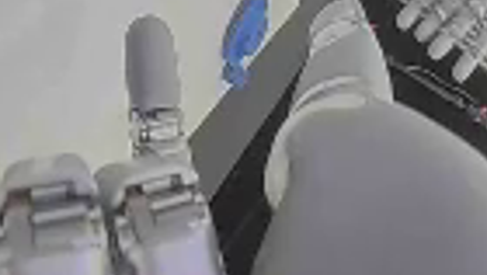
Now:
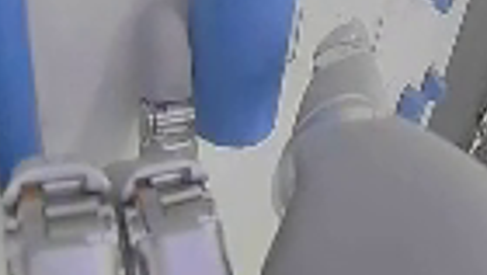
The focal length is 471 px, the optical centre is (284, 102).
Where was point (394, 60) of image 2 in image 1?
out of view
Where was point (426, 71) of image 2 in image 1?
out of view
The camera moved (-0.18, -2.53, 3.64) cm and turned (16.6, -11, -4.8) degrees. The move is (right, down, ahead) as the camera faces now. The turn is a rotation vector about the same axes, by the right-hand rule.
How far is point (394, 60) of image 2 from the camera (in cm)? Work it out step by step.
In image 1: out of view, so can't triangulate
Depth ≈ 28.7 cm
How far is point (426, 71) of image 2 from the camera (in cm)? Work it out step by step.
In image 1: out of view, so can't triangulate
Depth ≈ 34.6 cm
